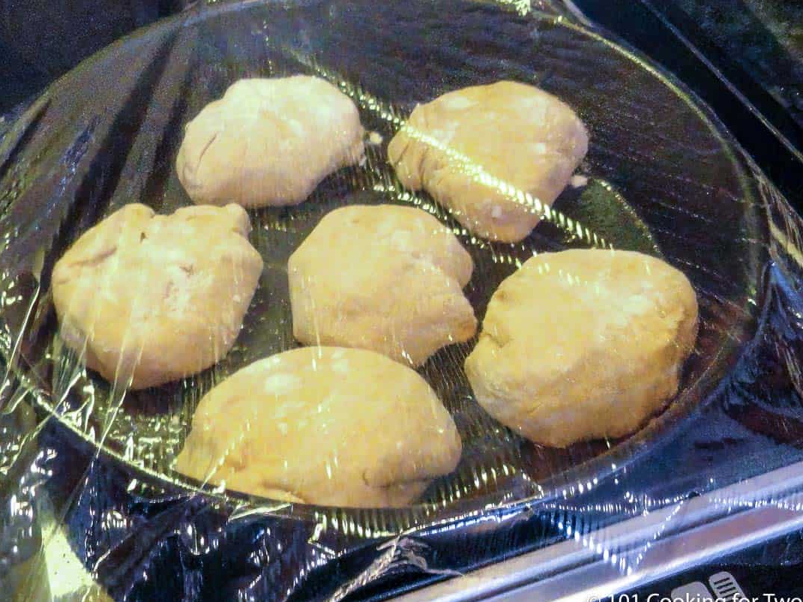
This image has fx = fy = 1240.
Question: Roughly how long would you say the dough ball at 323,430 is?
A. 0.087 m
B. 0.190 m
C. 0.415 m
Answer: A

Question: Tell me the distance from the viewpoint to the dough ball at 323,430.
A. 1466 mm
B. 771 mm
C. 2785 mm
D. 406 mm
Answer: D

